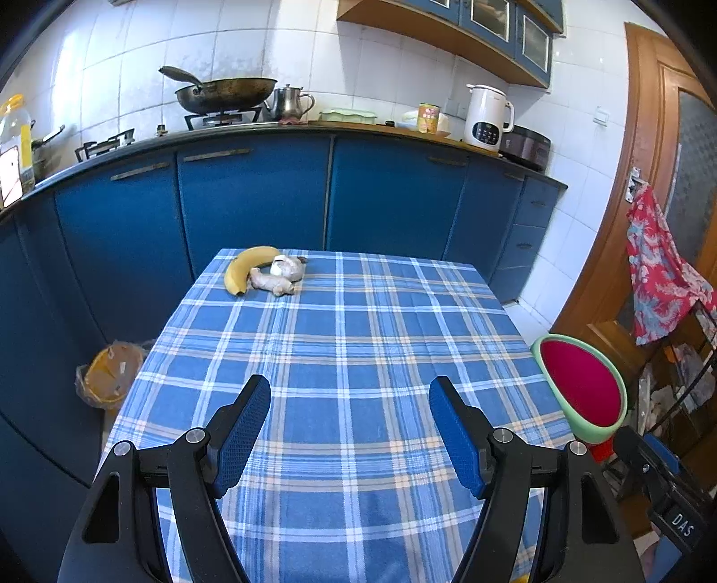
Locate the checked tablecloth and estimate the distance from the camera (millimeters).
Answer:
(358,358), 335 millimeters

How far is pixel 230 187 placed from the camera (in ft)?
1.87

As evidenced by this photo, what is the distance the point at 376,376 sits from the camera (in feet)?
1.03

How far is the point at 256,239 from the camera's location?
679mm

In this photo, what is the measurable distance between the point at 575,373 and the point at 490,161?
0.75 m

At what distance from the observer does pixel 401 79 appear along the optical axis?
37.09 inches

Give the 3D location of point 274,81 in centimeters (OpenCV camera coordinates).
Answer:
(-23.2, -67.1, 59.8)

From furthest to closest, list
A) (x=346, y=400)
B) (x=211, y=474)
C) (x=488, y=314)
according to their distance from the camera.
(x=488, y=314) → (x=346, y=400) → (x=211, y=474)

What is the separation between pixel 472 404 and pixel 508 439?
9.91 inches

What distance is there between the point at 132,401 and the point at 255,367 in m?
0.16

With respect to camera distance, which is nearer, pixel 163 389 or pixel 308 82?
pixel 163 389

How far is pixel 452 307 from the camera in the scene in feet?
1.44

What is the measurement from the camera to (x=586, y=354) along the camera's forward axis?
1.394 ft

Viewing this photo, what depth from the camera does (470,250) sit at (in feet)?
3.41

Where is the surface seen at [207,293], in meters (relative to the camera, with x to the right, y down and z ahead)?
(-0.236, -0.021, 0.407)

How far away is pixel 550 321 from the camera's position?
1.29 m

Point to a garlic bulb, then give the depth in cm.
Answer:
[287,267], 43.5 cm

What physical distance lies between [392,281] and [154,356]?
1.290ft

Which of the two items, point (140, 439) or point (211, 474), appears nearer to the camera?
point (211, 474)
